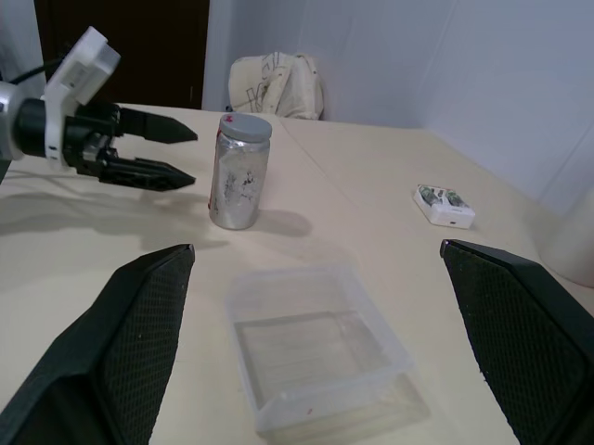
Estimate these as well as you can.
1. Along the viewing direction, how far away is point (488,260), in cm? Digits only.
8.2
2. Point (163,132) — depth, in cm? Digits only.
36.7
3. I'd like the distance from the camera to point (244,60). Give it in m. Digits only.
1.342
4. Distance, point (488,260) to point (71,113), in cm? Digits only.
31.5
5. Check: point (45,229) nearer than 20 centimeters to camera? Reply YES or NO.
NO.
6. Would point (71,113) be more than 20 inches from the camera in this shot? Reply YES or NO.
NO.
